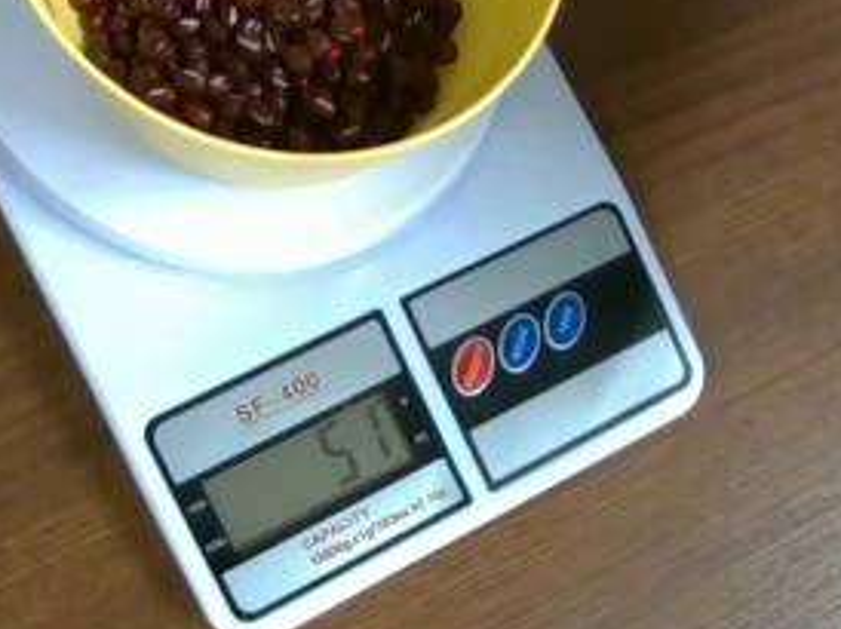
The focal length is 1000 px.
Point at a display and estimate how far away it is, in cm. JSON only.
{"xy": [342, 452], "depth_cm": 25.4}
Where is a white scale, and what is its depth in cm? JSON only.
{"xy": [382, 342], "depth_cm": 25.7}
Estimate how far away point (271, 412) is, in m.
0.25
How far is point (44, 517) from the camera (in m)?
0.26
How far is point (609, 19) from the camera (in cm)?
30.5
